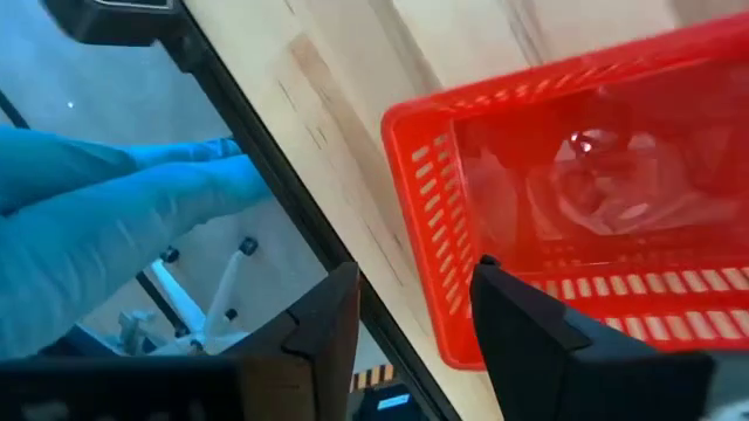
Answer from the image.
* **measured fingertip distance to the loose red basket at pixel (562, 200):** 11 centimetres
